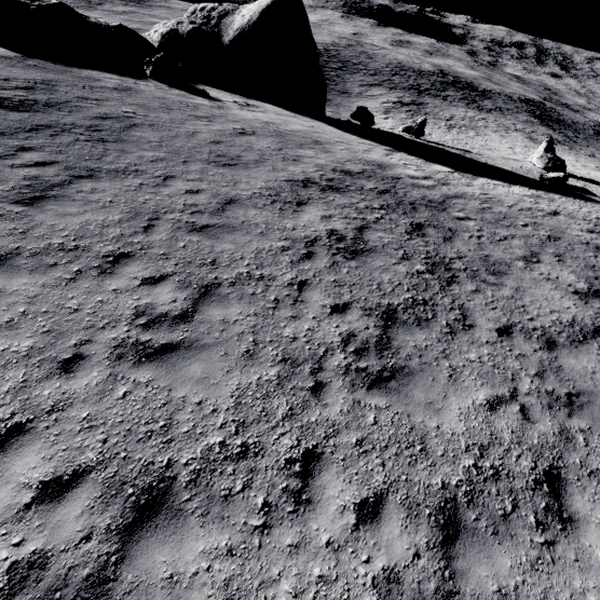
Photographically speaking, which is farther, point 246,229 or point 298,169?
point 298,169

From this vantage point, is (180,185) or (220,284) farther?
(180,185)

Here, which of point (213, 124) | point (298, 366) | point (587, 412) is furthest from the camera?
point (213, 124)

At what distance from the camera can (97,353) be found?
5724 mm

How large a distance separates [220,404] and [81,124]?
11812 millimetres

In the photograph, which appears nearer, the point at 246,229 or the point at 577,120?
the point at 246,229

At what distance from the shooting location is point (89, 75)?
629 inches

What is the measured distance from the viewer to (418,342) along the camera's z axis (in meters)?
7.60

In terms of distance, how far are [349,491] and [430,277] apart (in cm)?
639

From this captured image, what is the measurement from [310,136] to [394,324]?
1271 centimetres

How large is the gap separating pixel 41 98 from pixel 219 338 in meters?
13.0

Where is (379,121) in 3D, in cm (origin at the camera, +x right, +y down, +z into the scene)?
(989, -2244, 4430)

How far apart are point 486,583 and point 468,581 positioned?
0.78 feet

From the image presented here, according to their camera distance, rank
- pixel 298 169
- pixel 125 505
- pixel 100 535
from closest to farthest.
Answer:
pixel 100 535
pixel 125 505
pixel 298 169

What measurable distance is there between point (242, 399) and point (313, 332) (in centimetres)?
216

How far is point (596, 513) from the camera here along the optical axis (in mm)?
5529

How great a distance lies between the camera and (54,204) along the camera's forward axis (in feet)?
27.6

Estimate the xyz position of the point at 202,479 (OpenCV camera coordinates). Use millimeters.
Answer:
(-1345, 2464, 4638)

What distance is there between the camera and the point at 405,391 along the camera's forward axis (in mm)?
6533

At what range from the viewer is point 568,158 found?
42.3 metres

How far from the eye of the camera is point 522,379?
744 centimetres

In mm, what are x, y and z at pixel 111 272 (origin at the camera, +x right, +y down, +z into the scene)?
(-3979, -576, 7172)

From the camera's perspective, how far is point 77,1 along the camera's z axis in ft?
164
